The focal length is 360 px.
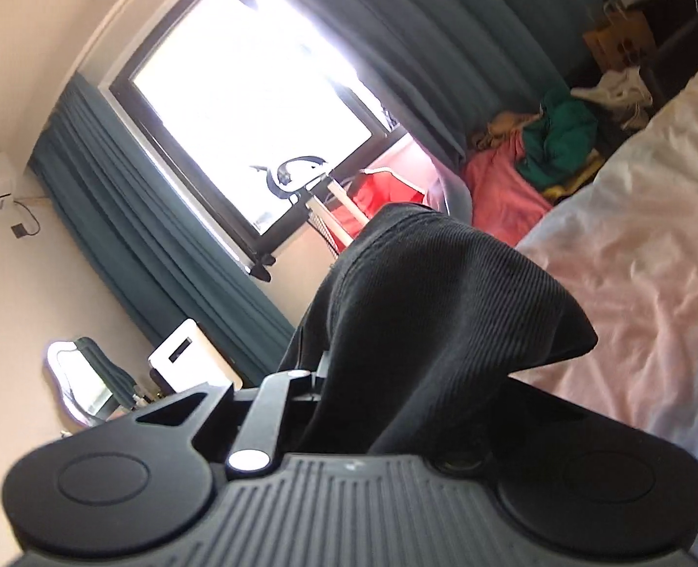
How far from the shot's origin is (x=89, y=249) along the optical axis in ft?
6.131

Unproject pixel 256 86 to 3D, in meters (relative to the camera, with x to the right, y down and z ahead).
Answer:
(-0.486, -1.018, 1.660)

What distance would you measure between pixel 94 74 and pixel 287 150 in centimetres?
139.4

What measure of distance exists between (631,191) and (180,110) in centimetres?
209.5

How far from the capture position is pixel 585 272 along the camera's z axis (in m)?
0.392

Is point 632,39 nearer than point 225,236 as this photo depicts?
Yes

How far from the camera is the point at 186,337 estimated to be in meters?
1.384

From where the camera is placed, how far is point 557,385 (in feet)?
1.080

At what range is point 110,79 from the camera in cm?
162.8

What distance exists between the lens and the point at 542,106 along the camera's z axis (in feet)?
3.289

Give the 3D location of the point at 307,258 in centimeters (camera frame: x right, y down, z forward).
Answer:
(-20.6, -12.4, 179.7)

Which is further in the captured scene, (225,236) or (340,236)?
(225,236)

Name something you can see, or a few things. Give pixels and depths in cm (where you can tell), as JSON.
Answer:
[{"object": "pale bed", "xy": [644, 260], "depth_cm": 32.3}, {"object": "black garment", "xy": [429, 299]}]

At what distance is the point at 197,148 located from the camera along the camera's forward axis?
181.1 cm

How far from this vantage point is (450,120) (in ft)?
4.457

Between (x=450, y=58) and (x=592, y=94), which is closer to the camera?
(x=592, y=94)

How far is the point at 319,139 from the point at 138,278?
51.90 inches

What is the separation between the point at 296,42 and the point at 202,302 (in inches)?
57.10
